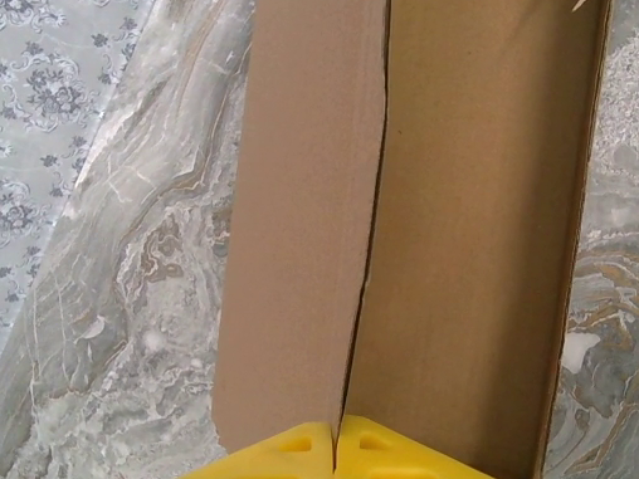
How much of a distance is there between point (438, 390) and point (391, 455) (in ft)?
0.627

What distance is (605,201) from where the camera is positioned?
0.242 metres

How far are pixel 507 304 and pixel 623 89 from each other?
0.122 m

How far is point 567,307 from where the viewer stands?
24.1 cm

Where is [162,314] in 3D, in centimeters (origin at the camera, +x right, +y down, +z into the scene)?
(-12.0, 5.8, 37.7)

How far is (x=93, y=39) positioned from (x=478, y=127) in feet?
1.137

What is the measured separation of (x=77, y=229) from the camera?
0.442 meters

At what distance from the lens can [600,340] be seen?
0.234 metres

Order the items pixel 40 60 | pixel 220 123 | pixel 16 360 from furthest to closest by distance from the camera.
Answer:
pixel 16 360 → pixel 40 60 → pixel 220 123

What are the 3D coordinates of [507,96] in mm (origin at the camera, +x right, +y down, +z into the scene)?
(97, -74, 256)

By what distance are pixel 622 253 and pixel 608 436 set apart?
0.088 m

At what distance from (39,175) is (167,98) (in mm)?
149

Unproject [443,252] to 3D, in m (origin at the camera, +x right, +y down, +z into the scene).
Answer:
(0.065, 0.007, 0.257)

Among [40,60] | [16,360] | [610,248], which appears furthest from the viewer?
[16,360]

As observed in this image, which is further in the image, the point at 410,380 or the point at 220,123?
the point at 220,123

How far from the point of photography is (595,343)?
0.769ft

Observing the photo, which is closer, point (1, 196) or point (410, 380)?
point (410, 380)

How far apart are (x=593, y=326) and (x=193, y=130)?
11.99 inches

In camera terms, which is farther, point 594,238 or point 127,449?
point 127,449

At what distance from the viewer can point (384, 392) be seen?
0.261m

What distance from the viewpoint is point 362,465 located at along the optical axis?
70 mm

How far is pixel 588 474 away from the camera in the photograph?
0.747 ft

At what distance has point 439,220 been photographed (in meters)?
0.259
